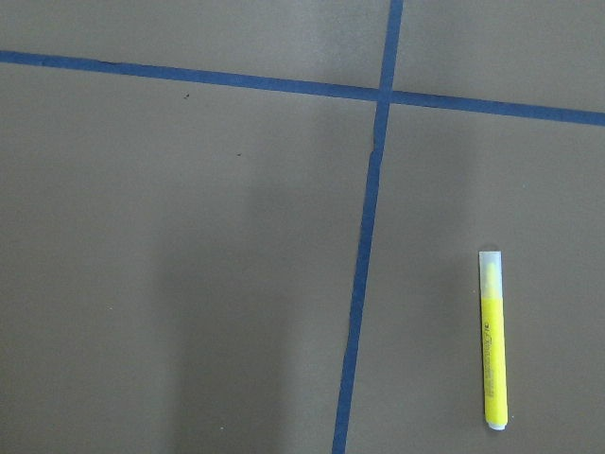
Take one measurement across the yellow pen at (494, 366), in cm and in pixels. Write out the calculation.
Physical span ≈ 13.4 cm
Endpoints: (489, 252), (497, 430)
Span in pixels = √((497 - 489)² + (430 - 252)²) = 178 px
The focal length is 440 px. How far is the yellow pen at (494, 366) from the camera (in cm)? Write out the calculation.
Distance from the camera = focal length · physical span / span in pixels = 440 · 13.4 / 178 = 33.1 cm
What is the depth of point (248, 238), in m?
0.353
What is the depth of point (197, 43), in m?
0.362
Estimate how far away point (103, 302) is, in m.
0.358
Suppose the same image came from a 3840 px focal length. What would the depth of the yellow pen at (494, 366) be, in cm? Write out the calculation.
Distance from the camera = focal length · physical span / span in pixels = 3840 · 13.4 / 178 = 289.1 cm
